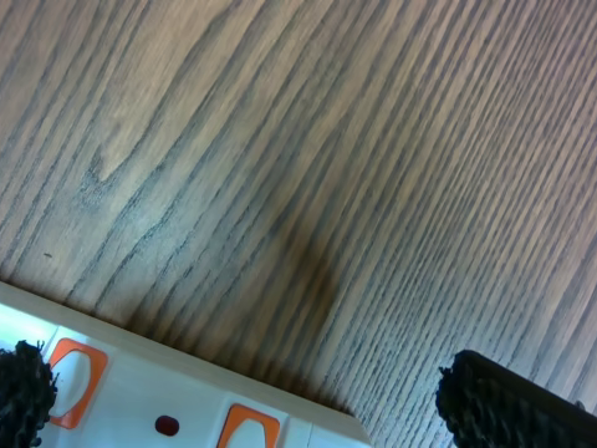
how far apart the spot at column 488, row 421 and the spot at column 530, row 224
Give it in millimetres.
Approximately 86 mm.

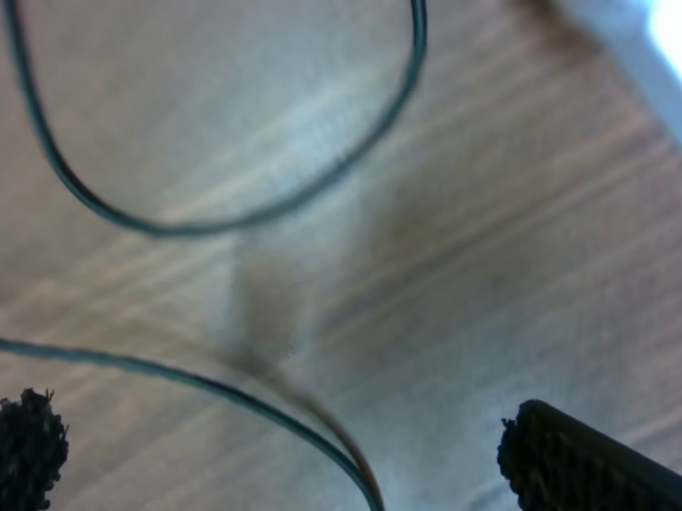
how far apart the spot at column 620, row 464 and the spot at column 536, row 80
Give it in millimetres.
Approximately 134 mm.

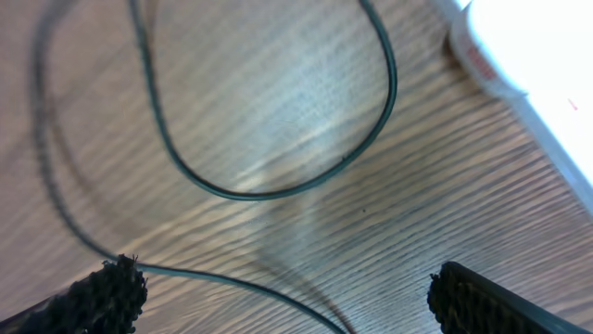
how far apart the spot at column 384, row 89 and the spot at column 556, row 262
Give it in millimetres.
Approximately 144 mm.

